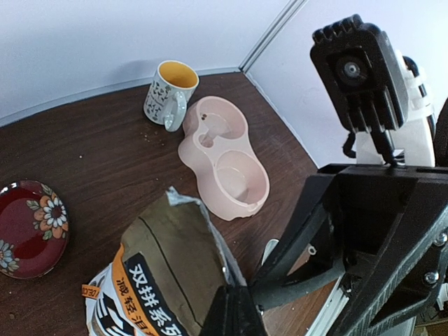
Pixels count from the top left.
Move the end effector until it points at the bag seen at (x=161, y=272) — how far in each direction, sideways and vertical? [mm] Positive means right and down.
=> [-34, -2]
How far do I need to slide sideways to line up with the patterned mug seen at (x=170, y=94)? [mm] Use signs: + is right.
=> -118
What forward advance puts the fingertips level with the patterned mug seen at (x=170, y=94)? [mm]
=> 379
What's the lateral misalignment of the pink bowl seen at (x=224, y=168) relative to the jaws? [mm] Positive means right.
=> -19
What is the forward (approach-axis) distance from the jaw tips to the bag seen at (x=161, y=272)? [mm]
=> 11
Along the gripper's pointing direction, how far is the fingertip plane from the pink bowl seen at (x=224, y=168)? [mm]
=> 423
